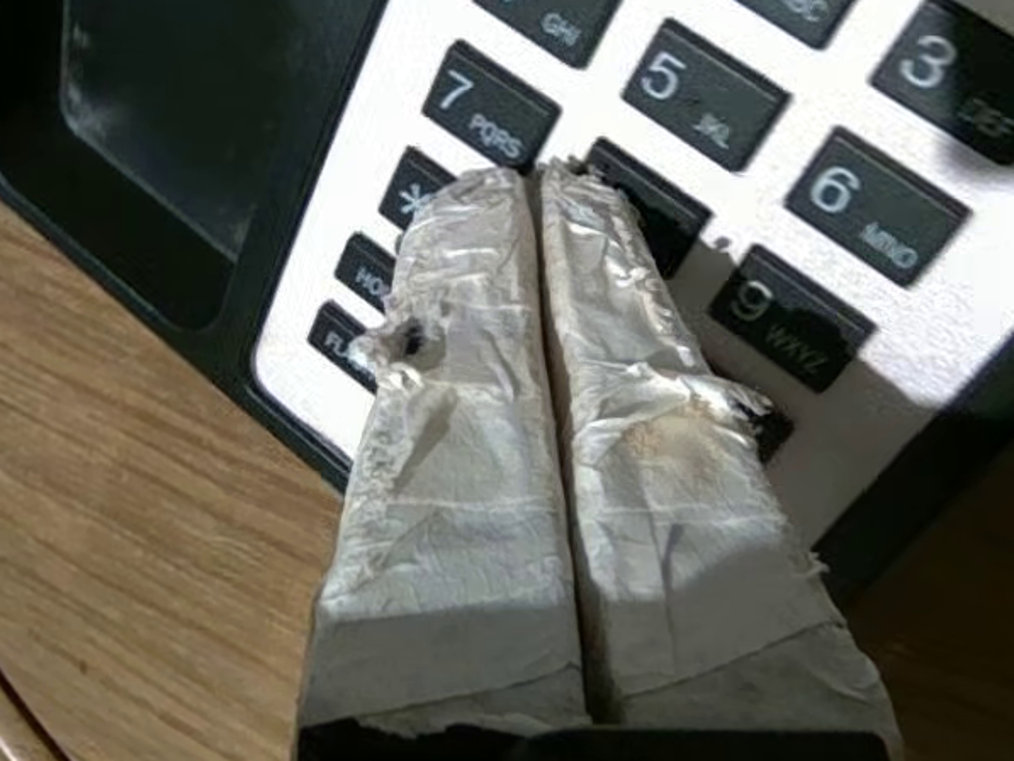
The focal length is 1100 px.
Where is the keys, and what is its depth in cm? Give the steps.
Pixel: (707, 97)
Opposite edges: (642, 56), (763, 135)
Span in pixels = √((763 - 642)² + (135 - 56)²) = 145 px
Physical span ≈ 1.5 cm
Distance from the camera = focal length × physical span / span in pixels = 1100 × 1.5 / 145 = 11.4 cm
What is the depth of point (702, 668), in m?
0.070
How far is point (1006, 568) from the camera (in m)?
0.144
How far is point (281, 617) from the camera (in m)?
0.206
